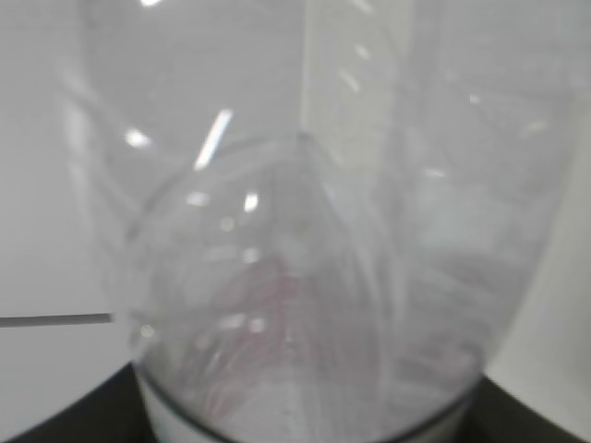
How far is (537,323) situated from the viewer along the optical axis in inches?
11.21

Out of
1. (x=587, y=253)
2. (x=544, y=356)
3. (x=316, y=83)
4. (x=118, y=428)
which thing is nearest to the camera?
(x=118, y=428)

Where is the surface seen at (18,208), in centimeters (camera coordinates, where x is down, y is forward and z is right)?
(0.1, 36.6, -22.1)

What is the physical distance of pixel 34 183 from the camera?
1.203ft

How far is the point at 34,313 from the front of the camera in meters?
0.373

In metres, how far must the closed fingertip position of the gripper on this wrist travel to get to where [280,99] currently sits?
0.264

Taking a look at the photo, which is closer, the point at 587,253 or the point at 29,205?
the point at 587,253

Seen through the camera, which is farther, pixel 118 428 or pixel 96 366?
pixel 96 366

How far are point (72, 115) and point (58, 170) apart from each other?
0.048m

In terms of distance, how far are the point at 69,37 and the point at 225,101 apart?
4.57 inches

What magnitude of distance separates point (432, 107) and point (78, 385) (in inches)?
14.27

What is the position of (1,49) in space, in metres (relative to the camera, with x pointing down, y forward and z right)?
(-0.125, 0.363, -0.233)

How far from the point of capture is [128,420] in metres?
0.069

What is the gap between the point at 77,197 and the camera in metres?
0.367

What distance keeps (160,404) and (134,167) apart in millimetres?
315

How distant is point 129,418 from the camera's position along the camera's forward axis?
7.0 centimetres

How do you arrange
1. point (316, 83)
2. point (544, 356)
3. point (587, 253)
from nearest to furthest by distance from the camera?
point (587, 253) < point (544, 356) < point (316, 83)

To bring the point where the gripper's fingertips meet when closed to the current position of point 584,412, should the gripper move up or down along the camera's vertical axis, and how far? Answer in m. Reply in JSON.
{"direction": "down", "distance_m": 0.075}

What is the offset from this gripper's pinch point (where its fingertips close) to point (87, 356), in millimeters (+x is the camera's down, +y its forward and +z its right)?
(88, 256, -174)

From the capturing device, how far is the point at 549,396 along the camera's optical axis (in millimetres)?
274

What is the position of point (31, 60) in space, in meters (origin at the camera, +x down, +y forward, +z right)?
(-0.114, 0.359, -0.206)

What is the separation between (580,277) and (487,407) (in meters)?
0.209

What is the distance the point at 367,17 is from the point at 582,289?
22.6 centimetres

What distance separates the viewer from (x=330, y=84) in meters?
0.352

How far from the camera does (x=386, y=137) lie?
0.361 m

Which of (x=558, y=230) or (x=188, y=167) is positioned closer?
(x=558, y=230)

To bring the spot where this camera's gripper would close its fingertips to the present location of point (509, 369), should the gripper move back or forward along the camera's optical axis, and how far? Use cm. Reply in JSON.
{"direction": "forward", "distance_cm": 19.8}
